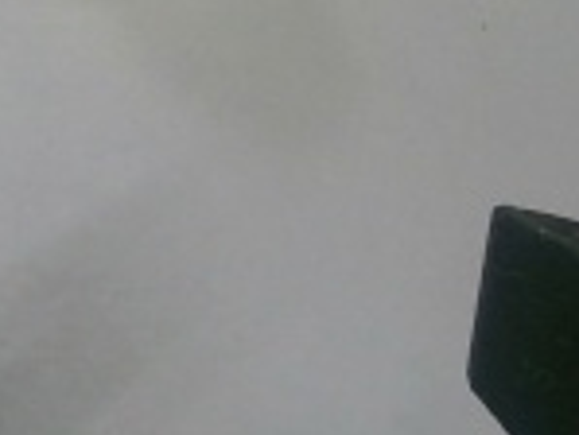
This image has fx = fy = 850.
depth from camera for the spot at (44, 409)

About 14.0 cm.

How much distance separates the camera from the spot at (336, 394)?

It's 17.2 cm away.

Give the depth of the spot at (157, 297) relative to the camera.

It's about 16.3 cm away.

Please report the distance between the lens and the spot at (343, 363).

Looks like 17.7 cm.

What's the depth of the spot at (176, 203) in this frame?

17.6 cm.

How far off is the spot at (343, 363) from the spot at (281, 363)?

Roughly 1.4 cm.

How far into the scene is the spot at (347, 347), counting from the camera?

Depth: 17.9 cm.

What's the camera's distance to the spot at (281, 363)?

Roughly 16.9 cm from the viewpoint.

